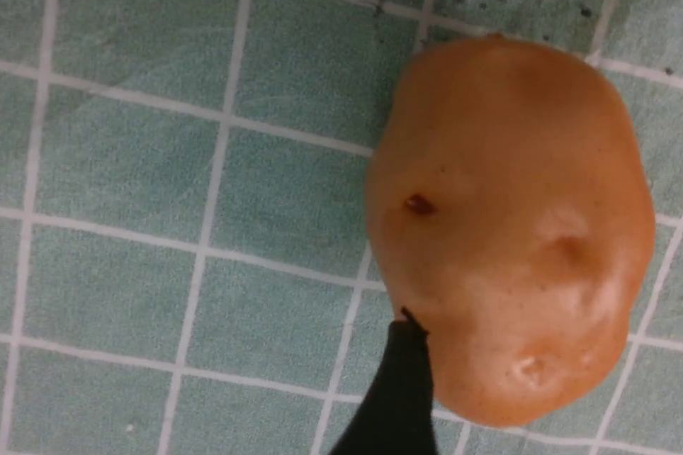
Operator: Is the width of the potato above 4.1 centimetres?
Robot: Yes
